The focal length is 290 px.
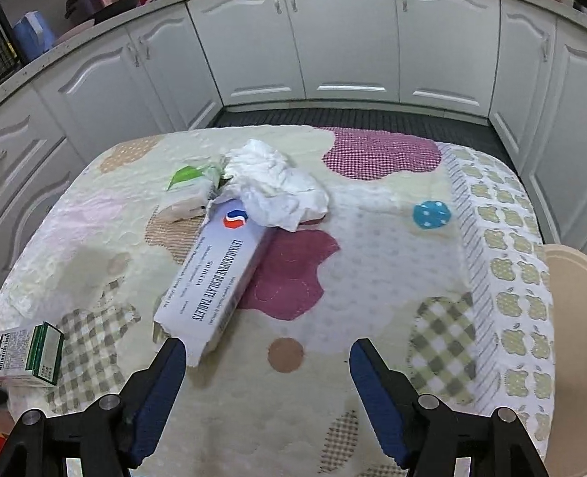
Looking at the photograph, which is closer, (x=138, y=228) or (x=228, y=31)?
(x=138, y=228)

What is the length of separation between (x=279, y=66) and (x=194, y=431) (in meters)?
1.441

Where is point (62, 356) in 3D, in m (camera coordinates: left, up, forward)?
(0.193, -0.095, 0.172)

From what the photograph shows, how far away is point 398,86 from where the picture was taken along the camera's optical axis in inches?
46.09

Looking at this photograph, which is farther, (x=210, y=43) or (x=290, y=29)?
(x=210, y=43)

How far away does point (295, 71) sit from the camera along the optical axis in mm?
1237

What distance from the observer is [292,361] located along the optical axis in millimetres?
155

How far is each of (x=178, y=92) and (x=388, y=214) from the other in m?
1.200

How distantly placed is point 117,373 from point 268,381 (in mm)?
110

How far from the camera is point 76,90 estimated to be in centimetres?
59.3

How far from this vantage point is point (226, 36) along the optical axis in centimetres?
111.5

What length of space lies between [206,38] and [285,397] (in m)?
1.510

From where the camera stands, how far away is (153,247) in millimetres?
230

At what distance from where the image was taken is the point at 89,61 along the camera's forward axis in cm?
60.8

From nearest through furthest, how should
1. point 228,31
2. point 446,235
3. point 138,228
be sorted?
point 446,235
point 138,228
point 228,31

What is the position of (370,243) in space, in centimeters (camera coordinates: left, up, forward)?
(-5.4, -0.3, 19.8)

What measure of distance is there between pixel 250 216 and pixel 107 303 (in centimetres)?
14.3

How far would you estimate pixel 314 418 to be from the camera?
0.133m

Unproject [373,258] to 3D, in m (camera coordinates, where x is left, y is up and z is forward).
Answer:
(-0.054, -0.013, 0.191)

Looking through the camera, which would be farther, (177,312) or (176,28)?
(176,28)

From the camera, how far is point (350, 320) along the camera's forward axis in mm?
167

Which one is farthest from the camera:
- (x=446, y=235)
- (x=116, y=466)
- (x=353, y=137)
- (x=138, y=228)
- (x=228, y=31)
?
(x=228, y=31)

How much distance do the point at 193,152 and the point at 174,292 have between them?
0.198 m
